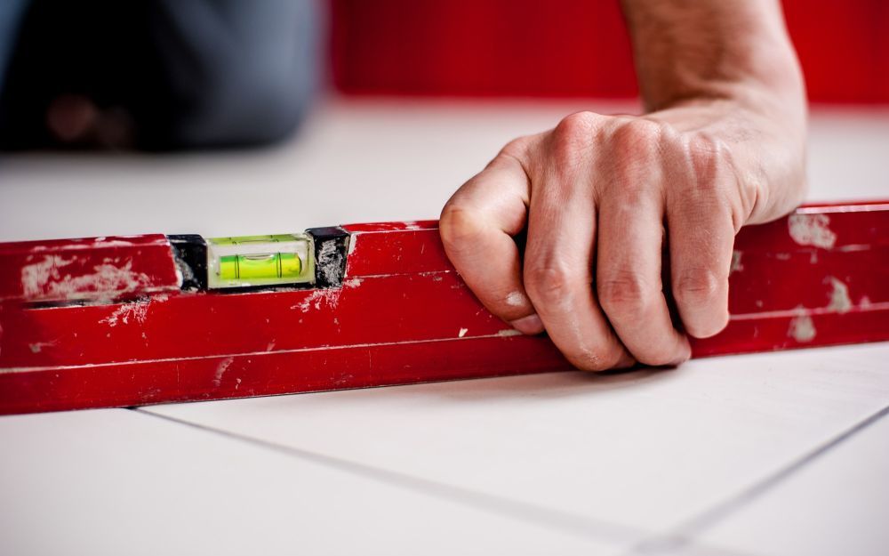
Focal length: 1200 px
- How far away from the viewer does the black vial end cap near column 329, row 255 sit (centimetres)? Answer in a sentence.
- From the lens, the black vial end cap near column 329, row 255 is about 42.4 cm away.
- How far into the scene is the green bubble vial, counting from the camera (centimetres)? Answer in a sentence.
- The distance from the camera to the green bubble vial is 42.0 cm.
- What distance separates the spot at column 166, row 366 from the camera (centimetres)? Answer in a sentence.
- The spot at column 166, row 366 sits 42.0 cm from the camera.
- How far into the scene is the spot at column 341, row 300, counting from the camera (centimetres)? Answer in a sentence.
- The spot at column 341, row 300 sits 42.9 cm from the camera.
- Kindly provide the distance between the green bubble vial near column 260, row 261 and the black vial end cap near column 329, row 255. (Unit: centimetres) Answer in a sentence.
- The actual distance between the green bubble vial near column 260, row 261 and the black vial end cap near column 329, row 255 is close to 2.4 cm.
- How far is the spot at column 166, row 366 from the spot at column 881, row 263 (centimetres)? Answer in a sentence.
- The distance of the spot at column 166, row 366 from the spot at column 881, row 263 is about 28.0 cm.
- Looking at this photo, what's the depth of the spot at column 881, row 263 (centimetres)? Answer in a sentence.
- The distance from the camera to the spot at column 881, row 263 is 47.7 cm.
